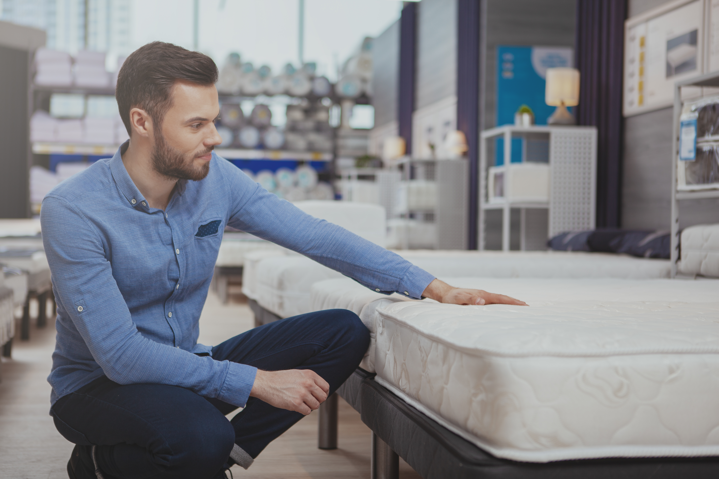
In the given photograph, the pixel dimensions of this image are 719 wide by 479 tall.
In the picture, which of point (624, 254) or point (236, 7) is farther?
point (236, 7)

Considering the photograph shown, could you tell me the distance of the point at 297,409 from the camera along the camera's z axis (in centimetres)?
108

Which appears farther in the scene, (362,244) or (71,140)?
(71,140)

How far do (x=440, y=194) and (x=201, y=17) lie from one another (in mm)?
4702

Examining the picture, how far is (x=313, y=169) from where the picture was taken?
24.4 feet

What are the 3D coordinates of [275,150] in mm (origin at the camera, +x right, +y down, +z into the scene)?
(-911, -964, 6906)

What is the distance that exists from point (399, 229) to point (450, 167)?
72 cm

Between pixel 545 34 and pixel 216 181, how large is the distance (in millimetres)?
4865

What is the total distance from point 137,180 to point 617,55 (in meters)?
3.71

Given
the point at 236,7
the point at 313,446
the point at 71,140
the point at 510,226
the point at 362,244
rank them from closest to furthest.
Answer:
1. the point at 362,244
2. the point at 313,446
3. the point at 510,226
4. the point at 71,140
5. the point at 236,7

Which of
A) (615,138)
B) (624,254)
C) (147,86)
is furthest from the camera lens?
(615,138)

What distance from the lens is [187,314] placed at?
3.99ft

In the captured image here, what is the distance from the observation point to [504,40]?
5.44 meters

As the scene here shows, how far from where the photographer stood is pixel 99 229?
108 cm

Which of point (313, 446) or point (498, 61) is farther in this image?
point (498, 61)

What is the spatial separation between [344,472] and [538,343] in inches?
33.6

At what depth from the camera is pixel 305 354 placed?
49.3 inches

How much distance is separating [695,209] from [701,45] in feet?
2.80

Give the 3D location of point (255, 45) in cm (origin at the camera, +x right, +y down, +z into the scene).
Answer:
(-138, -259, 848)

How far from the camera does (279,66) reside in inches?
335

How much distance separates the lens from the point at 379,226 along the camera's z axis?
2.78 m

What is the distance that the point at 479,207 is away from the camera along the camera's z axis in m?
5.50

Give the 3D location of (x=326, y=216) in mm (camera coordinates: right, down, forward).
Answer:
(-139, -97, 2652)
